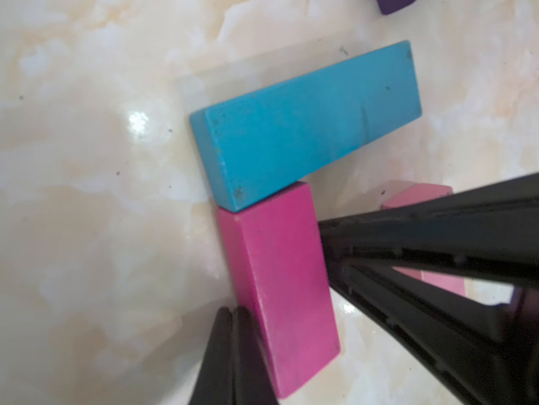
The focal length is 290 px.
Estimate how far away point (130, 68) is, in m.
0.082
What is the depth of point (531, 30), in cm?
18.1
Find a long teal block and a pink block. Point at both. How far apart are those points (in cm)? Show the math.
Long teal block: pixel (267, 136), depth ≈ 8.5 cm
Pink block: pixel (270, 235), depth ≈ 8.3 cm
Difference across the image ≈ 2.7 cm
Depth difference = 8.5 - 8.3 = 0.2 cm
Distance = sqrt(difference across the image^2 + depth difference^2) = sqrt(2.7^2 + 0.2^2) = 2.7 cm
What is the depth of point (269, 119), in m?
0.085
